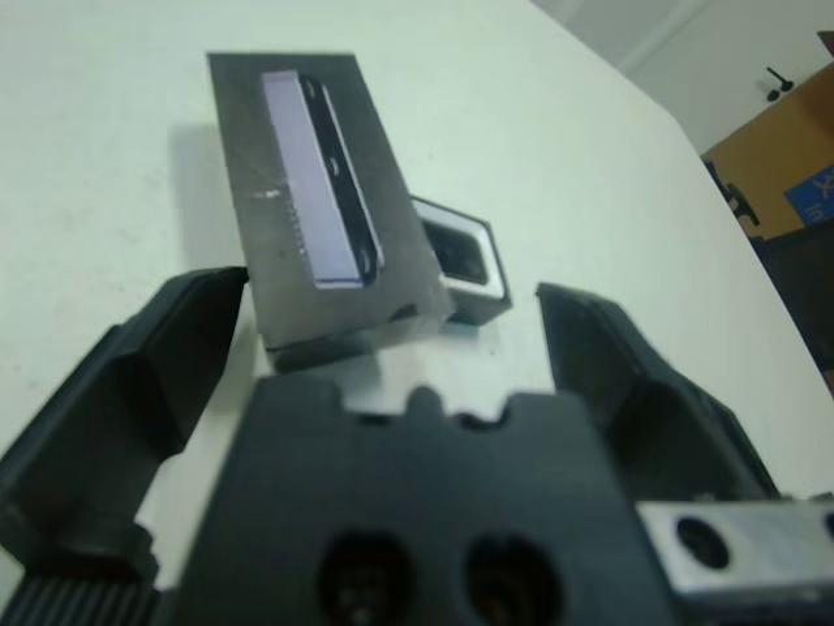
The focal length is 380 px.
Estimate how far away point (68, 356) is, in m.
0.097
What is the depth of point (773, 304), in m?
0.522
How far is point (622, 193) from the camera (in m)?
0.378
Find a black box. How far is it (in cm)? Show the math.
Position in the image: (461, 240)
Edge pixels: (450, 209), (486, 322)
Apparent size = √((486 − 450)² + (322 − 209)²) = 119 px
Real size ≈ 5.4 cm
Depth = focal length × real size ÷ apparent size = 380 × 5.4 ÷ 119 = 17.2 cm
